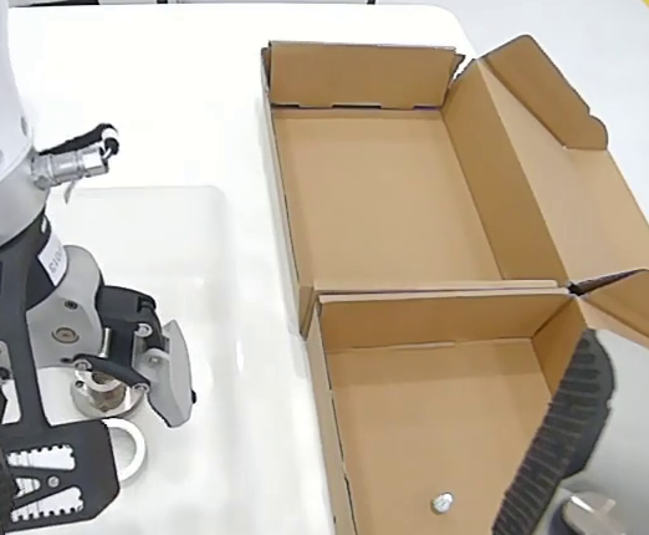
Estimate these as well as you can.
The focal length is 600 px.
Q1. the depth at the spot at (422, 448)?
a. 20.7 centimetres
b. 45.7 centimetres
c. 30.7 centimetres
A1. b

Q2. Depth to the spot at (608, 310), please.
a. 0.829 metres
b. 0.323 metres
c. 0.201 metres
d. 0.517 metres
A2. d

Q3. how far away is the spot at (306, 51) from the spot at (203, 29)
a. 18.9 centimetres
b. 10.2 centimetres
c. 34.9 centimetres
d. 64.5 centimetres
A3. a

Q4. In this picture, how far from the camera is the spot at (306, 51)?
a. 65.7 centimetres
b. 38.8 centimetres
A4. a

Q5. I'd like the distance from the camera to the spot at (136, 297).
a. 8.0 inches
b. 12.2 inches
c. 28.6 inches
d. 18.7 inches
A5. b

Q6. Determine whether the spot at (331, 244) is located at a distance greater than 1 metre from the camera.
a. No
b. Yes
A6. a

